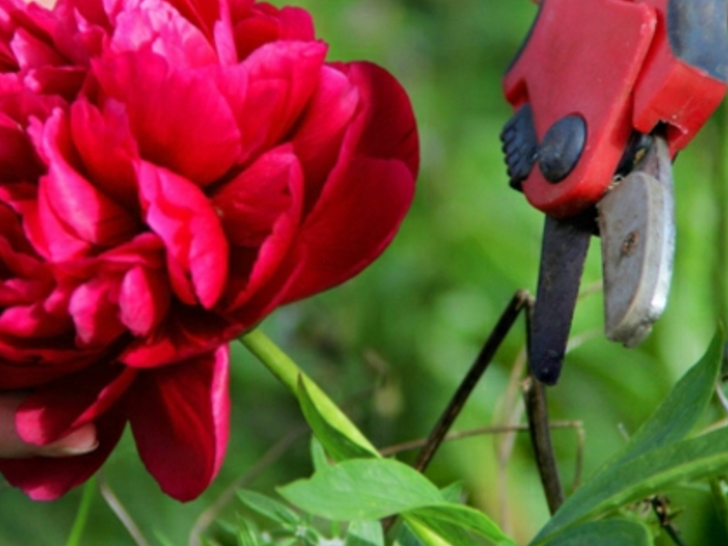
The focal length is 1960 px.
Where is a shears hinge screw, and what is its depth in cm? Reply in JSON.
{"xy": [520, 146], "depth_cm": 47.3}
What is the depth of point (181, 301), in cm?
40.0
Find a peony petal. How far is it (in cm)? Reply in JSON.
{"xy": [360, 188], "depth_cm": 40.5}
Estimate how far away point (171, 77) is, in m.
0.387
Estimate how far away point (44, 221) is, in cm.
38.7
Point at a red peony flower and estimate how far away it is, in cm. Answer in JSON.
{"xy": [138, 202], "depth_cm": 40.1}
